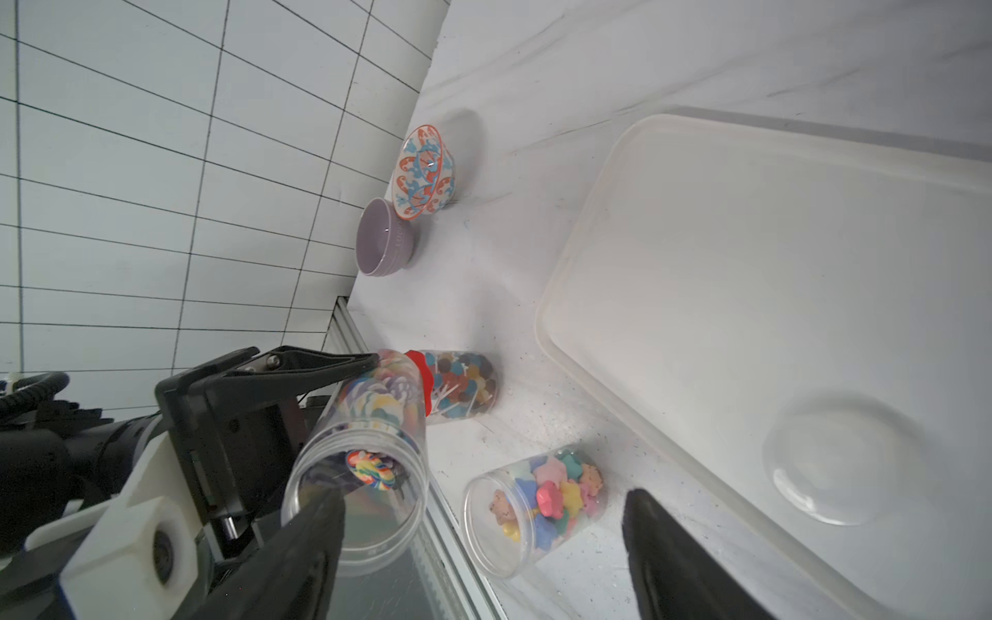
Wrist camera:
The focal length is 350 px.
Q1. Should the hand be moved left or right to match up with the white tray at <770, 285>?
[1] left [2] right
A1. 2

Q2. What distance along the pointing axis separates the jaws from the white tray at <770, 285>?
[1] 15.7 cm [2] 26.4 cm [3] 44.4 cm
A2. 1

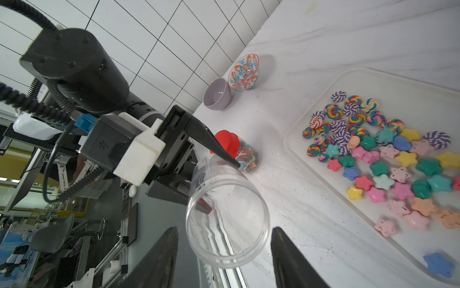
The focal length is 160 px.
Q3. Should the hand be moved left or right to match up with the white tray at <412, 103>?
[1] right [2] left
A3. 1

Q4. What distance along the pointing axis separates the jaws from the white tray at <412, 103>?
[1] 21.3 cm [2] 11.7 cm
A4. 1

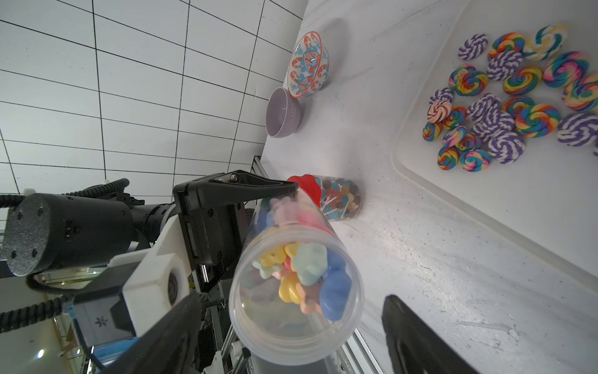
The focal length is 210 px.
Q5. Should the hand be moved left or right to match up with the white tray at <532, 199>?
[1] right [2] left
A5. 1

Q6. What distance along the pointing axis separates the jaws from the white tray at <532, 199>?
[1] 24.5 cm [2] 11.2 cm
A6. 2

